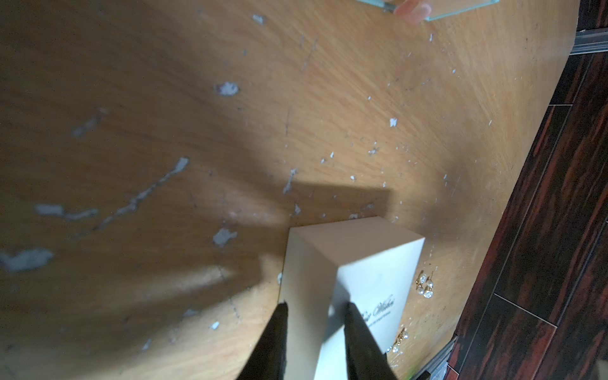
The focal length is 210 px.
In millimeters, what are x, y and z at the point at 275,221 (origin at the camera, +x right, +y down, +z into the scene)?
(-16, 14, 102)

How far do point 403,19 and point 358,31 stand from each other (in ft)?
0.12

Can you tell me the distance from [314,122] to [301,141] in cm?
1.1

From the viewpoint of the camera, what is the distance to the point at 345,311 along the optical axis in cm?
9.1

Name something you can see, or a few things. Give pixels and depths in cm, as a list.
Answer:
- earrings [426,287]: 28.8 cm

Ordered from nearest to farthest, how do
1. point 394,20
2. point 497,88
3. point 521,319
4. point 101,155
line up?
point 101,155 < point 394,20 < point 497,88 < point 521,319

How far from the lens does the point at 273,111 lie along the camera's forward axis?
86 millimetres

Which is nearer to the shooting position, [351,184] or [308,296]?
[308,296]

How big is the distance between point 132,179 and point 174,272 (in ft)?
0.12

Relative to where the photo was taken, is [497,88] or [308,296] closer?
[308,296]

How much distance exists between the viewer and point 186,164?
0.238ft

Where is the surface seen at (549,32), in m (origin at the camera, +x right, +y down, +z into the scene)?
(0.364, -0.225, 0.321)

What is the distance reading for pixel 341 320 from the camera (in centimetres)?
9.2

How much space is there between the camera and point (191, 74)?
6.7cm

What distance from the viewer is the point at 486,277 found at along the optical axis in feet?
1.83

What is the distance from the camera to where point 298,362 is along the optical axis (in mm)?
101

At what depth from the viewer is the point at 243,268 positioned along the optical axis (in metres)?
0.10

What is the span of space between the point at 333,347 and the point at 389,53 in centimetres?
14.3
